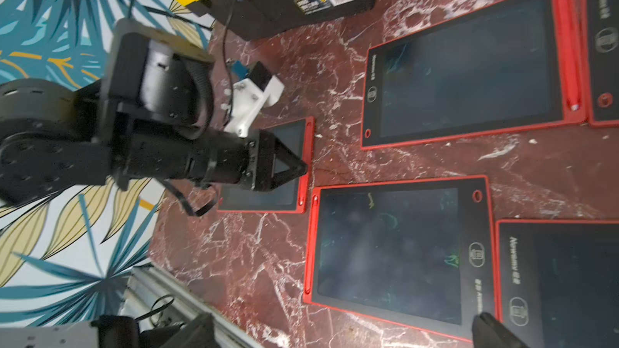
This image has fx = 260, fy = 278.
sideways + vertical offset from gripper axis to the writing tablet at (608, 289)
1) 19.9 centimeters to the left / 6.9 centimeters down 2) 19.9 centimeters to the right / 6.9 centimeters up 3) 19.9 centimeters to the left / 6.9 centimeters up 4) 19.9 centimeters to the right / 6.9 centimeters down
4
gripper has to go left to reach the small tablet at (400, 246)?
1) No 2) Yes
1
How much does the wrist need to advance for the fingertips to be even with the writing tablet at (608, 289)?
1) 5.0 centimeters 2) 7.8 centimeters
2
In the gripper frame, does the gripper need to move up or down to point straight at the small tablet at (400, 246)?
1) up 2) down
2
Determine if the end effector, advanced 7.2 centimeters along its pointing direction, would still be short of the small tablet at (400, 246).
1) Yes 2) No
1
